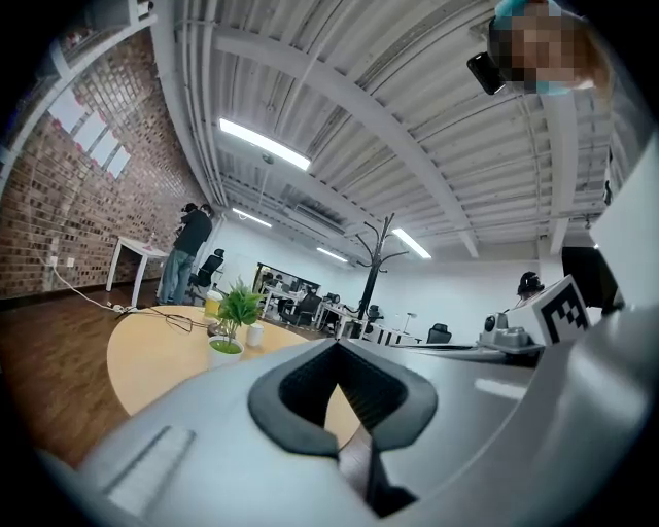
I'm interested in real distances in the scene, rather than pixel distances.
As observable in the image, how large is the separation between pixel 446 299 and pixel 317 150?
13.458ft

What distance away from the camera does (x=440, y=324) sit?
2936mm

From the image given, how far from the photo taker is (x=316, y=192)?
9.120 feet

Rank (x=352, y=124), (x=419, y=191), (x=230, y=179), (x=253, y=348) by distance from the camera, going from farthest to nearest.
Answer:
(x=230, y=179)
(x=419, y=191)
(x=352, y=124)
(x=253, y=348)

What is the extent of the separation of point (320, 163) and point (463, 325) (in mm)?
4328

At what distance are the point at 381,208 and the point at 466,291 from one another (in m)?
2.71

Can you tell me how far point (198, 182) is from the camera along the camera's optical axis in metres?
2.71

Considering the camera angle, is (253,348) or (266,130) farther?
(266,130)

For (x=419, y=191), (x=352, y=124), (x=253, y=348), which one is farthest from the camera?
(x=419, y=191)

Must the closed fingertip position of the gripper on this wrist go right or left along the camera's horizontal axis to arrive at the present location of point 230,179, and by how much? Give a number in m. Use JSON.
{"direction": "left", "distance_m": 2.583}

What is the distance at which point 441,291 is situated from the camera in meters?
3.39

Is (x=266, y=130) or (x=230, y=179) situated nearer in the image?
(x=266, y=130)

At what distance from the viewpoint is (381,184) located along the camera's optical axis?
2464mm

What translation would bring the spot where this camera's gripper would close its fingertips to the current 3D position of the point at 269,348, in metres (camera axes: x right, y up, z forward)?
(-0.336, -0.381, 0.585)

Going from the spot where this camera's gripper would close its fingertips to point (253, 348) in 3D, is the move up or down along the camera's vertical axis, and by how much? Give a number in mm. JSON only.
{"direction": "down", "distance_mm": 352}

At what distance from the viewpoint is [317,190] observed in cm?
275.8

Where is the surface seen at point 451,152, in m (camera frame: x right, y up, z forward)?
(1.446, 1.357, 1.405)

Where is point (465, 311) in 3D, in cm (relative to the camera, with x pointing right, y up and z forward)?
(289.4, -107.6, 273.7)

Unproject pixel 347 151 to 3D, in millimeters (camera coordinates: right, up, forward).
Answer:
(198, 1650, 2024)

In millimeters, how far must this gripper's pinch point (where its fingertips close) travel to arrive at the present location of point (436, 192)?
2398

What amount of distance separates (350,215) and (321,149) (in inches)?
57.04

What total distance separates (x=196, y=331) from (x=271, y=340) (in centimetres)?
40.7

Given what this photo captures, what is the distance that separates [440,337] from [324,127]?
14.301 ft

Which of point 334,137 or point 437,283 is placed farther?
point 437,283

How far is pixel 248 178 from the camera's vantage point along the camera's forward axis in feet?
10.71

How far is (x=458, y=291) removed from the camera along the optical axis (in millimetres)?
3036

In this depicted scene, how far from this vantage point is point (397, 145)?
1405mm
